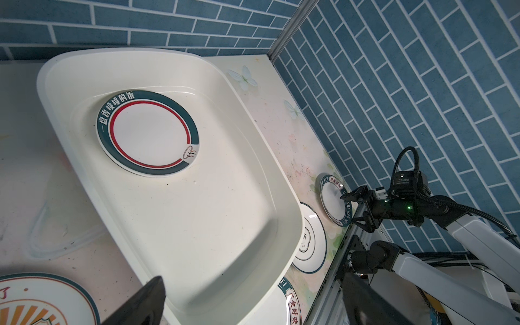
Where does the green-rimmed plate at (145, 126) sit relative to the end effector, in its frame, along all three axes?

left 0.207m, up 0.011m and forward 0.303m

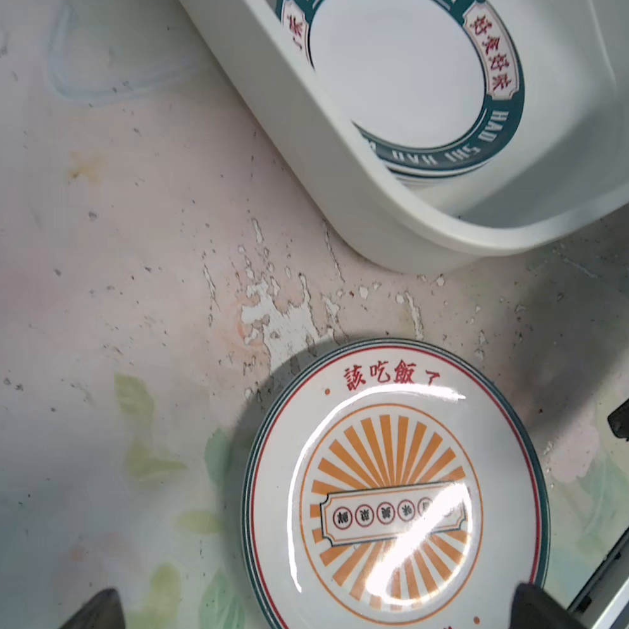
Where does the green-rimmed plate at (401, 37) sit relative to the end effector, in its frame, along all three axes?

right 0.069m, up 0.146m and forward 0.322m

